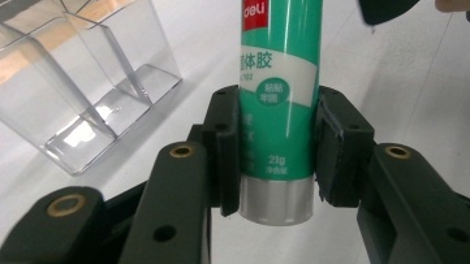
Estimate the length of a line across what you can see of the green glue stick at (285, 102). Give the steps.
Physical size ≈ 2.7 cm
Edge pixels: (239, 102), (315, 103)
Size in the image = √((315 − 239)² + (103 − 102)²) = 76 px
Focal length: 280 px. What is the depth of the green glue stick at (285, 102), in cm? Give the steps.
Distance from the camera = focal length × physical size ÷ size in the image = 280 × 2.7 ÷ 76 = 9.9 cm
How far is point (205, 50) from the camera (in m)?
0.301
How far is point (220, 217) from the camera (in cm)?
18.3
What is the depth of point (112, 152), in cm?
22.8
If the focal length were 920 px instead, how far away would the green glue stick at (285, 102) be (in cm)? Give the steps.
Distance from the camera = focal length × physical size ÷ size in the image = 920 × 2.7 ÷ 76 = 32.7 cm
